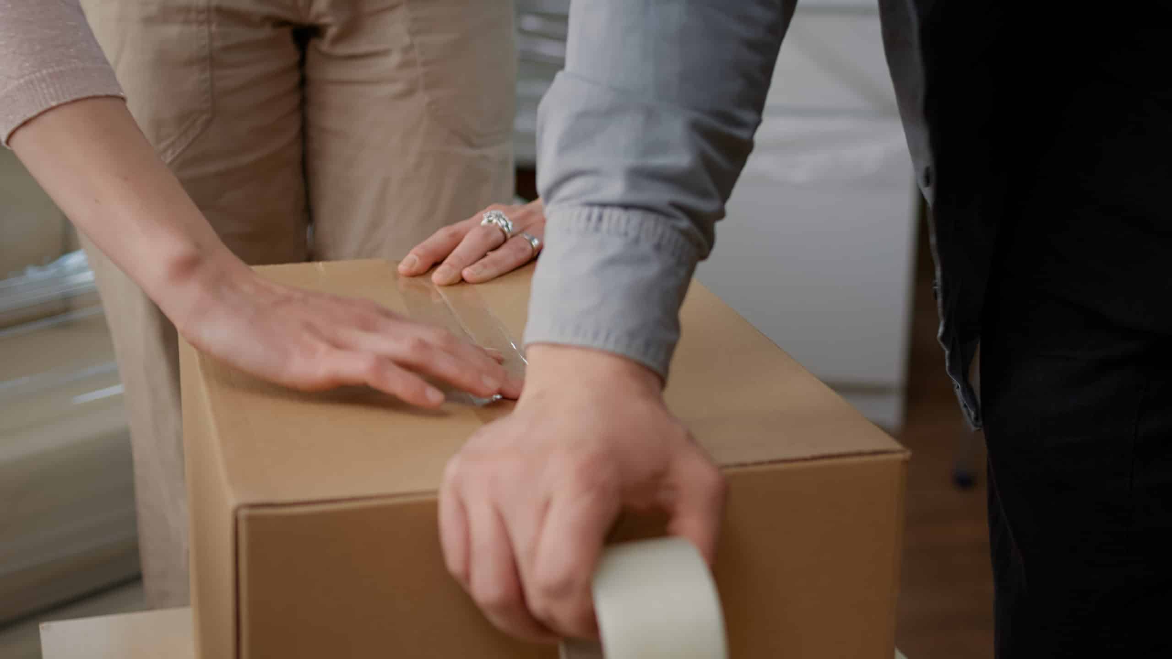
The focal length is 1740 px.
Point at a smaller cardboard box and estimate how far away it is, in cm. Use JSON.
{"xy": [381, 472], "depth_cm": 99.2}
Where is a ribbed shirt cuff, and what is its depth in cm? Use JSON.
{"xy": [612, 283], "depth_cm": 95.0}
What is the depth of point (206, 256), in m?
1.239
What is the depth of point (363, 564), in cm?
96.5
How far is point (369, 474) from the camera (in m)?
0.988
